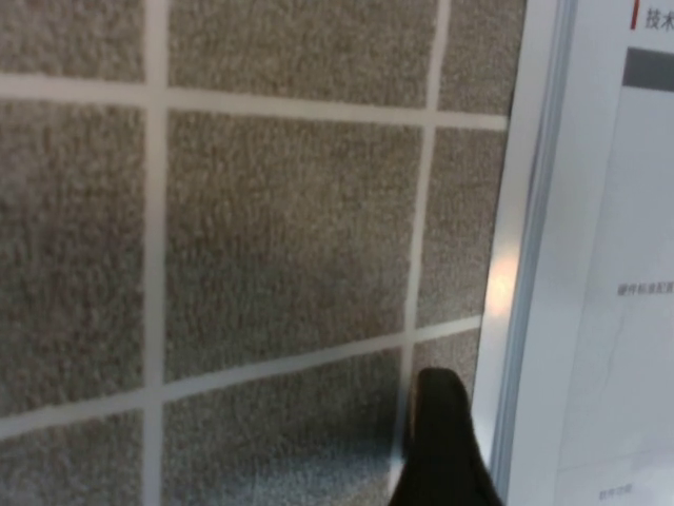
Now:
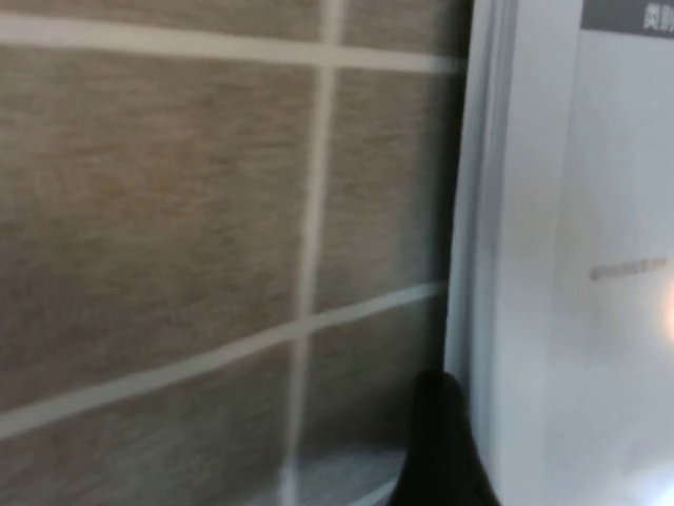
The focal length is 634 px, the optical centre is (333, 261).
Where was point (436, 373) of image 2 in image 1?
on the gripper
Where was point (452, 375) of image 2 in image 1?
on the gripper
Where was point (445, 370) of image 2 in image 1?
on the gripper
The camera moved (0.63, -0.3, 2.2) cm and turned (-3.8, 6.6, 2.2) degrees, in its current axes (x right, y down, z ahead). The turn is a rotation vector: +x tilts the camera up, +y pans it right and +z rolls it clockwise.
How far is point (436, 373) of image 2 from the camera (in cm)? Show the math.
Same point in image 1: it moves with the camera, so can't triangulate
Depth: about 11.0 cm
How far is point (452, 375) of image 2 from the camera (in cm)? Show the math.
Same point in image 1: it moves with the camera, so can't triangulate
Depth: about 11.0 cm
